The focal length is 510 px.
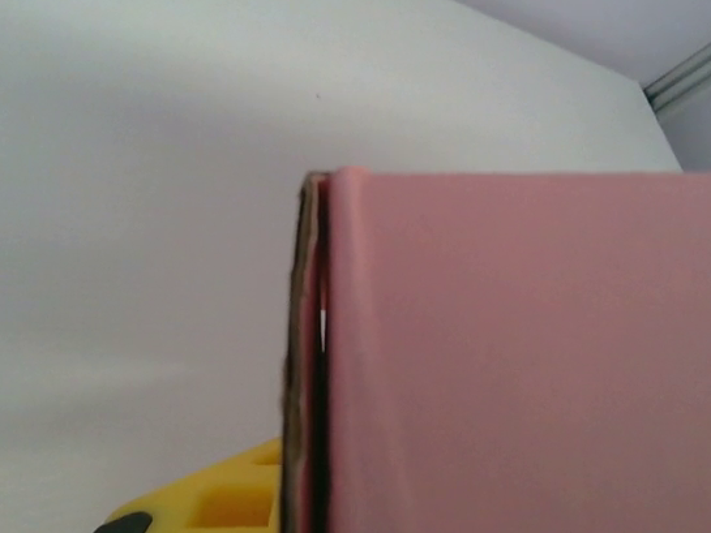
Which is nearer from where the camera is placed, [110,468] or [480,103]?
[110,468]

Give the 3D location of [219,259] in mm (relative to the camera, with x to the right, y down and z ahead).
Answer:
(-66, -3, 247)

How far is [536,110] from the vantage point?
1.636 ft

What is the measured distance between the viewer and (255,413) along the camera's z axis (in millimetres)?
225

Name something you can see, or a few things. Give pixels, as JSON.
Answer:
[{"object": "card", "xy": [527, 374]}]

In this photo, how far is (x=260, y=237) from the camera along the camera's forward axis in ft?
0.87

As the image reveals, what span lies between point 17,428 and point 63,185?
0.341 feet

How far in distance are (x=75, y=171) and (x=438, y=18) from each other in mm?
368

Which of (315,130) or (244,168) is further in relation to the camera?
(315,130)

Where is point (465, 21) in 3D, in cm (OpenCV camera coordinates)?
(10.5, -23.5, 49.6)

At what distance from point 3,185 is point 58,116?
4.5cm

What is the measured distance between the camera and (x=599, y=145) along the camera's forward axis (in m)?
0.54

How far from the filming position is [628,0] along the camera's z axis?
60.4cm

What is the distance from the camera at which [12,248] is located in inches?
7.75

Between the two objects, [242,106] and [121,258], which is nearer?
[121,258]

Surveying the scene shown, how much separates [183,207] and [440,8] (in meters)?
0.36

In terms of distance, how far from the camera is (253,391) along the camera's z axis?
22.9 centimetres

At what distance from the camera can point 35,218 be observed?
0.678 feet
